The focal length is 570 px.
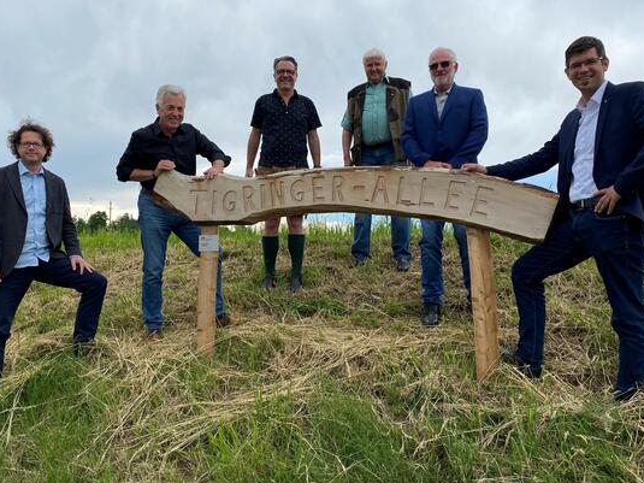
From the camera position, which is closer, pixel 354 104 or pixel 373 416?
pixel 373 416

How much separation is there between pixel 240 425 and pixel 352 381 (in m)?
0.84

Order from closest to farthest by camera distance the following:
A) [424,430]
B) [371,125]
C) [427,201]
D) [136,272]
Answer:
1. [424,430]
2. [427,201]
3. [371,125]
4. [136,272]

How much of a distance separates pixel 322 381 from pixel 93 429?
1451 mm

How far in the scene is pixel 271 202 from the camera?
4.32 metres

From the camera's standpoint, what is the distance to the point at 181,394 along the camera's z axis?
3.90 meters

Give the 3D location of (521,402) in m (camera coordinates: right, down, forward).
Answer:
(1.20, 0.96, 3.44)

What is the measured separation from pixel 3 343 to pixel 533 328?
374 cm

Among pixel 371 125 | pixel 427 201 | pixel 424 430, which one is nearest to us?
pixel 424 430

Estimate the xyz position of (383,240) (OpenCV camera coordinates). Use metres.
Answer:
(0.78, -0.02, 7.27)

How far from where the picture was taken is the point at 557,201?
352 centimetres

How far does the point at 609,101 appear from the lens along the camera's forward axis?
3.28m

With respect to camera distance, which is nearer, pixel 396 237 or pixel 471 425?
pixel 471 425

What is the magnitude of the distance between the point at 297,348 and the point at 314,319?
29.7 inches

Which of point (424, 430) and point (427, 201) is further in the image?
point (427, 201)

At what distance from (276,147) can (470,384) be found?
9.86ft

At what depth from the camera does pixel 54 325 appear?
18.9 feet

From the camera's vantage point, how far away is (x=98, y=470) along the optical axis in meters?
3.19

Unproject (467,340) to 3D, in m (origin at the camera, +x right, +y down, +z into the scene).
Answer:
(1.09, 0.74, 4.31)

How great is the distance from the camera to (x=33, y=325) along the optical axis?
19.3 ft

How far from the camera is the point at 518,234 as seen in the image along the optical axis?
3630 mm

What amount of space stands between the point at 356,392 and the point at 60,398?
80.0 inches

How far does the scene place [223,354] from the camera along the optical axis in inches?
176
